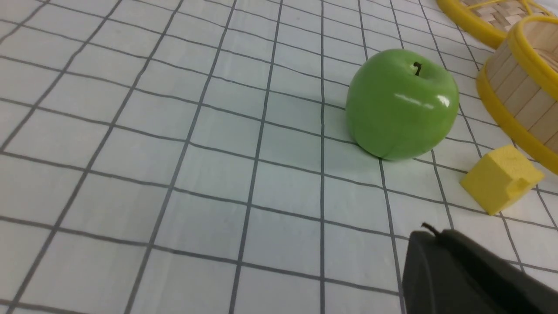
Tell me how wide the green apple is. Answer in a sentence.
The green apple measures 7.7 cm across.
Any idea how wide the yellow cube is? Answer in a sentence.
Measured across, the yellow cube comes to 4.8 cm.
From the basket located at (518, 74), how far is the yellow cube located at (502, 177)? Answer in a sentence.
Between the basket located at (518, 74) and the yellow cube located at (502, 177), the distance is 14.3 cm.
